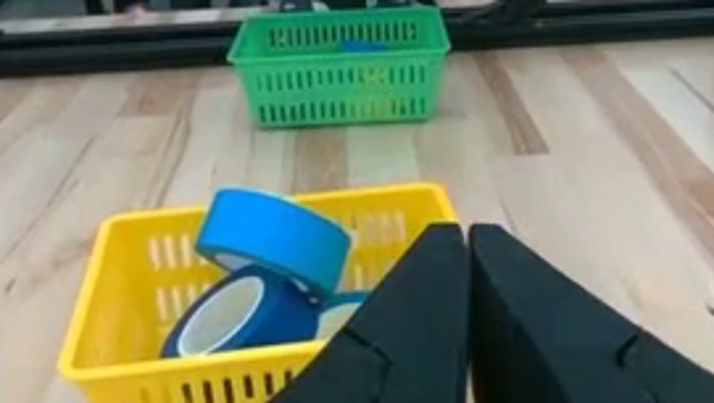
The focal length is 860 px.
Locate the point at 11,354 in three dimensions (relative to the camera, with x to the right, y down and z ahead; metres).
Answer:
(-0.156, 0.068, 0.401)

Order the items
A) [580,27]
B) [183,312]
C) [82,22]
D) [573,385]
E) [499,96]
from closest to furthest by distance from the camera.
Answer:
[573,385] → [183,312] → [499,96] → [580,27] → [82,22]

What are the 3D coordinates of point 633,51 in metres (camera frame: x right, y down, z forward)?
(0.238, -0.129, 0.716)

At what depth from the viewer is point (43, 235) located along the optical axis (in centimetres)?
49.6

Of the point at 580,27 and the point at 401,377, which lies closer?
the point at 401,377

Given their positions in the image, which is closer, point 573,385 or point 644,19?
point 573,385

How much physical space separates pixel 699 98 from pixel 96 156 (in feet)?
1.418

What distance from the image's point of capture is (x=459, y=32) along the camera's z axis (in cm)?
73.5

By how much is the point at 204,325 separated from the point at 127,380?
0.233ft

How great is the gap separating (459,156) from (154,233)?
0.767ft

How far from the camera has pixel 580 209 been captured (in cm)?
48.2

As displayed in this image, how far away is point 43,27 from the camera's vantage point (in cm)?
83.8

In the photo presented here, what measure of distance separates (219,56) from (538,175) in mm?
334

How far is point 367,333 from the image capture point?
76 mm

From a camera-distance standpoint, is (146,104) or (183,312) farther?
(146,104)

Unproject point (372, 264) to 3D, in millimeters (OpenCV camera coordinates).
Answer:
(8, 29, 404)

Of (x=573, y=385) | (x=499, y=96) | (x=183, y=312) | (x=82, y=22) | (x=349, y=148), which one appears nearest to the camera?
(x=573, y=385)

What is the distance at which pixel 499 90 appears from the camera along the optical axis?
651mm

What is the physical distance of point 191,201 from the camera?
1.709 feet

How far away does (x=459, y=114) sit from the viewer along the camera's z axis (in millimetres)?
613

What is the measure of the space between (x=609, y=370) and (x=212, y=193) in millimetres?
475

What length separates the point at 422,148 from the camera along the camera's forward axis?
1.859 ft

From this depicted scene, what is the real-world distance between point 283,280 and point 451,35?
442 mm
